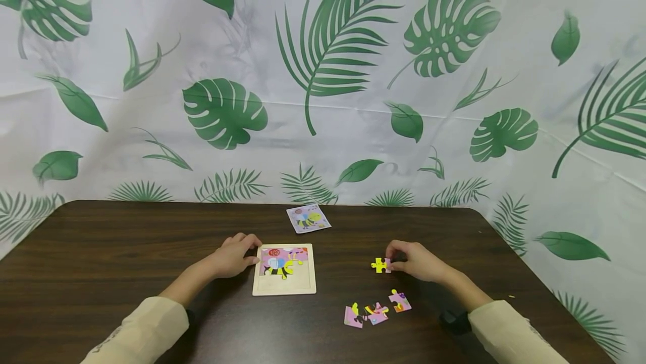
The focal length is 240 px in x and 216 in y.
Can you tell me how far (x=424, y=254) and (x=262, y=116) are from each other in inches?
15.73

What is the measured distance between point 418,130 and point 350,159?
15.7cm

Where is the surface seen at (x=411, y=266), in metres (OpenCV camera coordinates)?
(0.161, 0.162, 0.424)

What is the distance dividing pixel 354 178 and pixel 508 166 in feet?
1.251

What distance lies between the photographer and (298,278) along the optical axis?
1.441 ft

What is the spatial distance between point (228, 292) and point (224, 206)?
0.762 ft

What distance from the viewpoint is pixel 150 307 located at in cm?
26.6

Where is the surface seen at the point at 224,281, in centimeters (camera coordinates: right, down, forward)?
(-16.6, 19.0, 42.0)

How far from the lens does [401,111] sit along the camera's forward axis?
1.573ft

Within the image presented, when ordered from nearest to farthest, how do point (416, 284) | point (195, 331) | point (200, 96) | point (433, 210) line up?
point (195, 331) < point (200, 96) < point (416, 284) < point (433, 210)

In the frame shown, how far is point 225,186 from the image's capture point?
54.6 cm

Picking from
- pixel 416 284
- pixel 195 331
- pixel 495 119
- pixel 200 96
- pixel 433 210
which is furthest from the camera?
pixel 433 210

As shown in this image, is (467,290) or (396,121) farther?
(396,121)

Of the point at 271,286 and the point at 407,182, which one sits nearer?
the point at 271,286

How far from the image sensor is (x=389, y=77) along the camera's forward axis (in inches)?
17.17

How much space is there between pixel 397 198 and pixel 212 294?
47.8 cm

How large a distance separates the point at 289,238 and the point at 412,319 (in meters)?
0.275

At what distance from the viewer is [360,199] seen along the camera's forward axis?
2.049 ft

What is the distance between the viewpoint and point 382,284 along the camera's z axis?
0.456 metres

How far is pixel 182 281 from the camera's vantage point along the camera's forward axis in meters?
0.314

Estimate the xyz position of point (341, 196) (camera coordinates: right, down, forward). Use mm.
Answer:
(54, 38, 609)

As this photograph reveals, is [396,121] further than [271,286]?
Yes

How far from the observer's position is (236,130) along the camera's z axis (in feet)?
1.514
